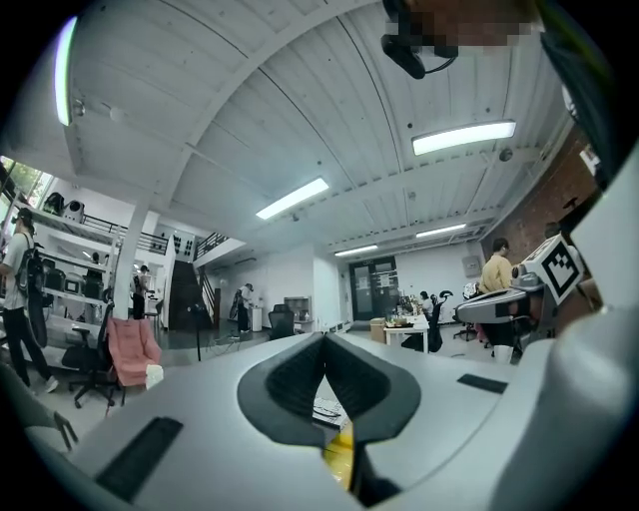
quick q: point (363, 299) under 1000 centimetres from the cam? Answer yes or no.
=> Yes
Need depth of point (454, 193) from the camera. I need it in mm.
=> I'd estimate 2168 millimetres.
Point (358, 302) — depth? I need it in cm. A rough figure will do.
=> 543 centimetres from the camera.
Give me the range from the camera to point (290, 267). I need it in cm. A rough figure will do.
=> Maybe 423 centimetres.
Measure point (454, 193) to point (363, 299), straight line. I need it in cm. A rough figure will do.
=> Close to 435 centimetres.
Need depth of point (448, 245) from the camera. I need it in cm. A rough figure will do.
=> Looks like 429 centimetres.
